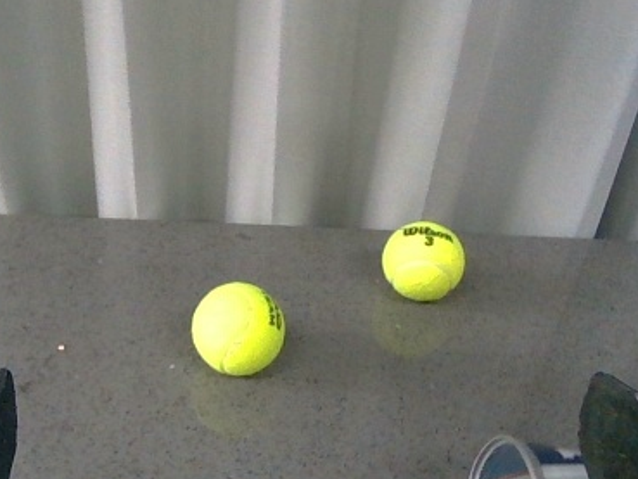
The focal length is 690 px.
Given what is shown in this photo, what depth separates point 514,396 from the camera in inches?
20.73

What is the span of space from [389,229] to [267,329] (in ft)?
0.94

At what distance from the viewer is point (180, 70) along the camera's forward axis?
0.62 meters

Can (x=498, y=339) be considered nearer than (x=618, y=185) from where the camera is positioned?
Yes

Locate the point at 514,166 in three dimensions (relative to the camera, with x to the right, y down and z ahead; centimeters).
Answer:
(19.4, -7.3, 72.6)

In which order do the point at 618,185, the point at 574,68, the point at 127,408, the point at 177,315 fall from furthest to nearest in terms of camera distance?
the point at 618,185
the point at 574,68
the point at 177,315
the point at 127,408

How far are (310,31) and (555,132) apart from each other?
26.2 cm

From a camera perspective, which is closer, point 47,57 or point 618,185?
point 47,57

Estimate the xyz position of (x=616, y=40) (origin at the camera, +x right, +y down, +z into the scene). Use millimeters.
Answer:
(260, -175, 648)

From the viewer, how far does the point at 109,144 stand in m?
0.64

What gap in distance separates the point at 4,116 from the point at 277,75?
0.853ft

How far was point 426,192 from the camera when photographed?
0.70m

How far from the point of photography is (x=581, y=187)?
0.72m

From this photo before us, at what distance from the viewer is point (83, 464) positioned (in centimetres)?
40.9

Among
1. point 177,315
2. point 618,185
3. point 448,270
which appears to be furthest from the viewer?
point 618,185

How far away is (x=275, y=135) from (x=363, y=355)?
0.23 m

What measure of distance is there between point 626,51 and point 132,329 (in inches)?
19.42

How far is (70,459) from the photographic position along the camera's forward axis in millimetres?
410

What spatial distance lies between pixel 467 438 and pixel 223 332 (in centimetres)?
18.0

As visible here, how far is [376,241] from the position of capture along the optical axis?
70.6 centimetres

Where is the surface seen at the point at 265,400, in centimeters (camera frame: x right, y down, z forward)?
(-3.8, 11.3, 48.2)

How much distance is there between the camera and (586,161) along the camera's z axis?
70.7cm

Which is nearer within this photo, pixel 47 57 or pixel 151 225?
pixel 47 57
